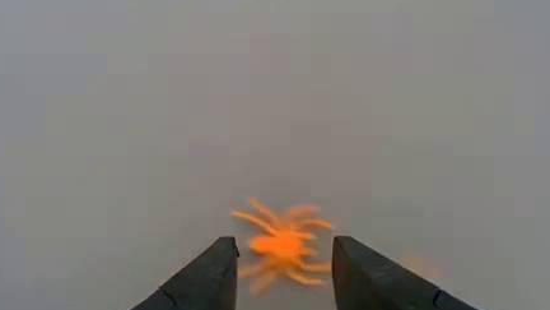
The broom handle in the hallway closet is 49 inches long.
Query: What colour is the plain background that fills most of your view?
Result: The background is grey.
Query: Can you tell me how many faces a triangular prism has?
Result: A triangular prism has five faces.
Query: Is the camera more than 0.3 m away from the stray orange spider near <283, 245>? Return a boolean.
Result: False
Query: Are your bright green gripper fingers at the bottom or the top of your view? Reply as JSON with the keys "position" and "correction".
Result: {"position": "bottom", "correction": "The gripper fingers are black, not bright green."}
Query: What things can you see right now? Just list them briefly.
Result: A spider-shaped object, two gripper fingers, a plain surface
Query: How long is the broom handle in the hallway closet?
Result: 49 inches
